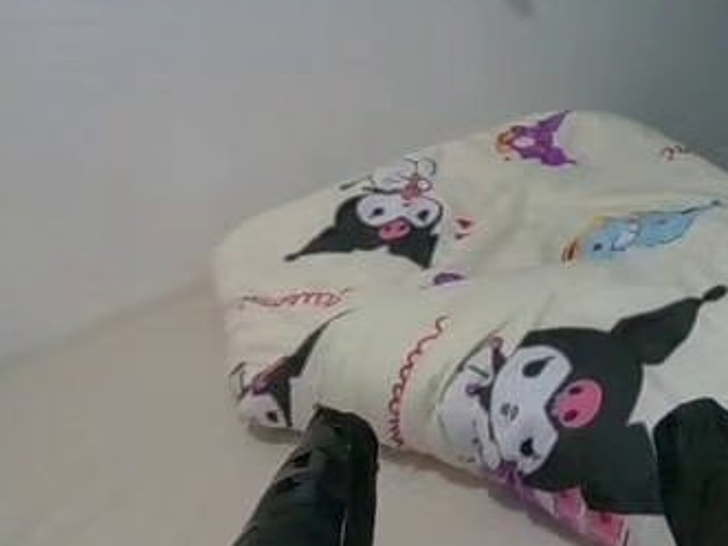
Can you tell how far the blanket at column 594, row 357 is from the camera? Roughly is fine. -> 68cm.
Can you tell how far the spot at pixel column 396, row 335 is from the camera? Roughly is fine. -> 82cm.
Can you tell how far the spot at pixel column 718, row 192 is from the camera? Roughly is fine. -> 101cm.
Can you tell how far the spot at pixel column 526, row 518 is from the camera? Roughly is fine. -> 72cm.
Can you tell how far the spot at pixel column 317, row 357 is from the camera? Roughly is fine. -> 86cm.
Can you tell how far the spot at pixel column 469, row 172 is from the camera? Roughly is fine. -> 125cm.
